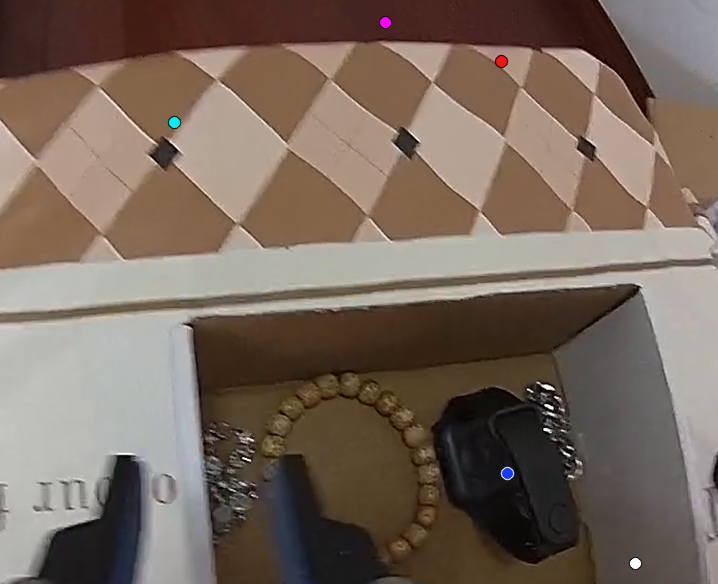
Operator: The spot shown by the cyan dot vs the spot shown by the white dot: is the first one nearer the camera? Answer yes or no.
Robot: no
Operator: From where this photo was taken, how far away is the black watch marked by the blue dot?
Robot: 0.218 m
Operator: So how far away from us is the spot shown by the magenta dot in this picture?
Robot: 1.006 m
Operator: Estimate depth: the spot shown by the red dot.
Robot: 0.366 m
